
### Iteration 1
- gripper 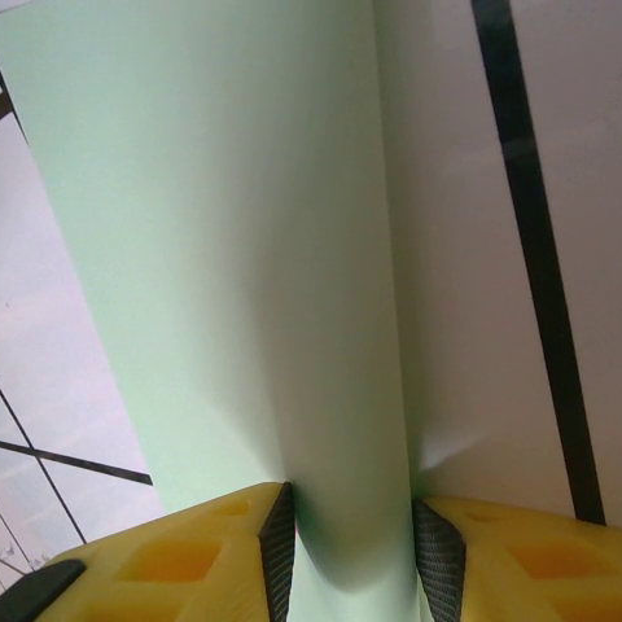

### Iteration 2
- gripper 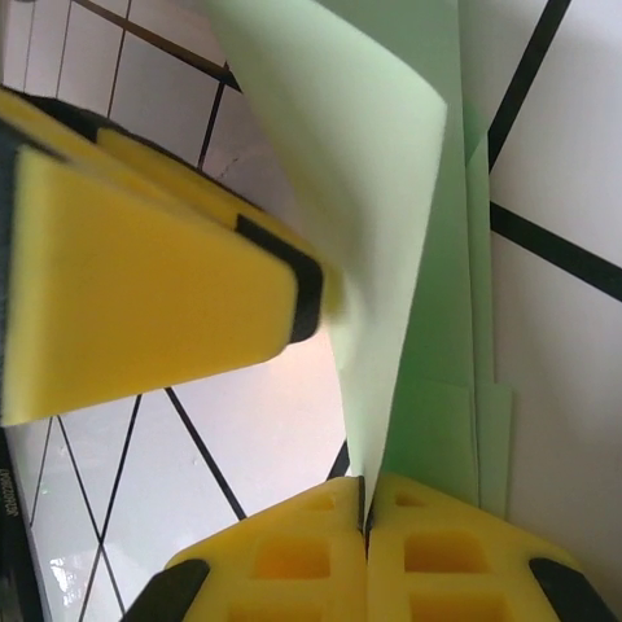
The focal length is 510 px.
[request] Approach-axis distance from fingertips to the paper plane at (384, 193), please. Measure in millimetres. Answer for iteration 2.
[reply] 23 mm
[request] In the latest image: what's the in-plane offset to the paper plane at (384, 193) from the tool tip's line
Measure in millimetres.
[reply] Right: 3 mm and up: 51 mm
